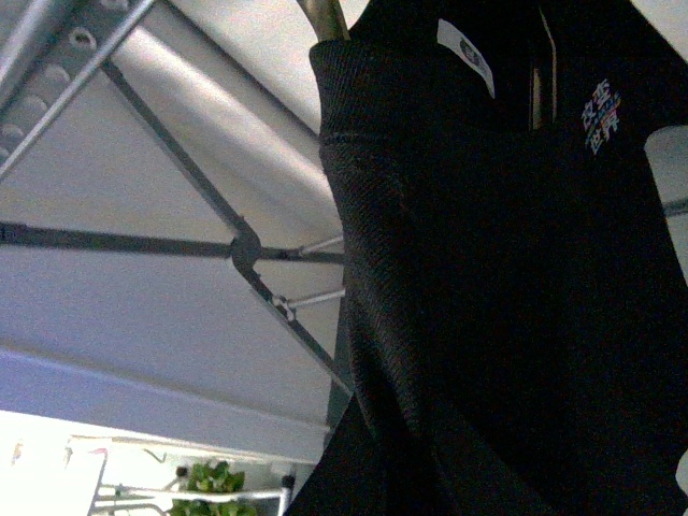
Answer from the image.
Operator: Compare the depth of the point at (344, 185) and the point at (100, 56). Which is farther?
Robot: The point at (100, 56).
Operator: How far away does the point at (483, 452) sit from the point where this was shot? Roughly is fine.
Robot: About 0.07m.
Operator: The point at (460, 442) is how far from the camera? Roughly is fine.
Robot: About 0.07m.
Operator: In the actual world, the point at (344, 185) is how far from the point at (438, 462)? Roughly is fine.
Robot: About 0.05m.
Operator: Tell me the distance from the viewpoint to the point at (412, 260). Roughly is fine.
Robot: About 0.07m.
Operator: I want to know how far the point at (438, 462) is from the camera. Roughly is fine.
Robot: About 0.07m.
